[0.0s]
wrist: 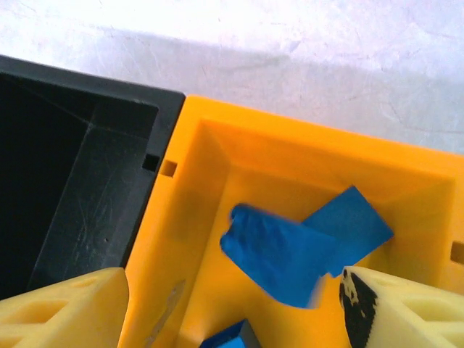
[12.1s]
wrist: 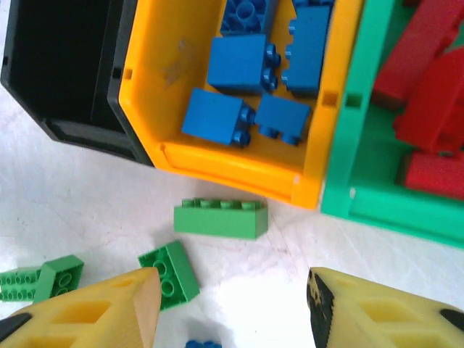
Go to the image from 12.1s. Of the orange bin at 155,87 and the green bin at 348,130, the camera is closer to the green bin.
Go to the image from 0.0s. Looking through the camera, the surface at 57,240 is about twenty-one centimetres away.
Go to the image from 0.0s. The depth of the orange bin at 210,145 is fourteen centimetres.
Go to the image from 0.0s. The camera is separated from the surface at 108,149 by twenty-two centimetres.
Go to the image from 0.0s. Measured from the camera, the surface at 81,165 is twenty-two centimetres away.
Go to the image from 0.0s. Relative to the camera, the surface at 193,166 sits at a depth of thirteen centimetres.
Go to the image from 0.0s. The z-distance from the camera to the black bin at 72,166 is twenty-two centimetres.
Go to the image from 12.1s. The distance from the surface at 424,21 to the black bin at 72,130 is twenty-six centimetres.
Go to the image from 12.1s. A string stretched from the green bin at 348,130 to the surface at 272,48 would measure nine centimetres.
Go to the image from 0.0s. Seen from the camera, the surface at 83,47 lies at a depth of twenty-five centimetres.
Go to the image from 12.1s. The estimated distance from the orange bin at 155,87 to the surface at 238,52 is six centimetres.
